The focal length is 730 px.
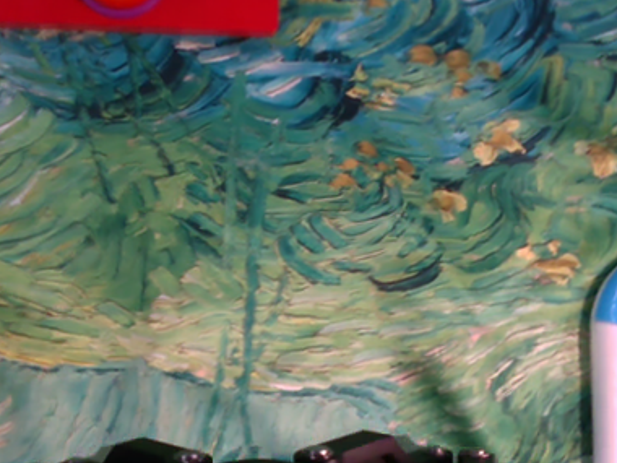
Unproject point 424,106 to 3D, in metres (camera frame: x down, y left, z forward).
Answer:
(-0.075, -0.069, 0.450)

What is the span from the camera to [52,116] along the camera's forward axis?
417 mm

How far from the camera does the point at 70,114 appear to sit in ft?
1.38

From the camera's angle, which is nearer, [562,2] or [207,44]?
[207,44]

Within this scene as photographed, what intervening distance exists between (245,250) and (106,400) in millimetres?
118

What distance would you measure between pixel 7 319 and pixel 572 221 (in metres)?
0.34

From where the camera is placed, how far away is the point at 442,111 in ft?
1.48

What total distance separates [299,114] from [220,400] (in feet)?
0.57

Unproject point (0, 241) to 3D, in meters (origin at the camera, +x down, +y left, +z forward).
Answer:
(0.005, 0.175, 0.409)

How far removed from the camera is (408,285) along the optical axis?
437 mm

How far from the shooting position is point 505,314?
17.63 inches

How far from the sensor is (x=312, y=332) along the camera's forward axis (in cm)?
43.2

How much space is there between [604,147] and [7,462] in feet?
1.30

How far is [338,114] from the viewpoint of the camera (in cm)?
44.0

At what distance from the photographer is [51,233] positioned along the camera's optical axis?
1.355 ft

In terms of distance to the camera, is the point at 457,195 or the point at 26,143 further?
the point at 457,195

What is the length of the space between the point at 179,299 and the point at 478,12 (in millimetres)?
249

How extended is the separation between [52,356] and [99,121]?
0.454 feet

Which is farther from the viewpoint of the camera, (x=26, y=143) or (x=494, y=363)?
(x=494, y=363)

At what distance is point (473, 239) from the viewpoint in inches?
17.64

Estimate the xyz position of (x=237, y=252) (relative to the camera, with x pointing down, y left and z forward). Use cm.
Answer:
(1.2, 4.1, 42.9)
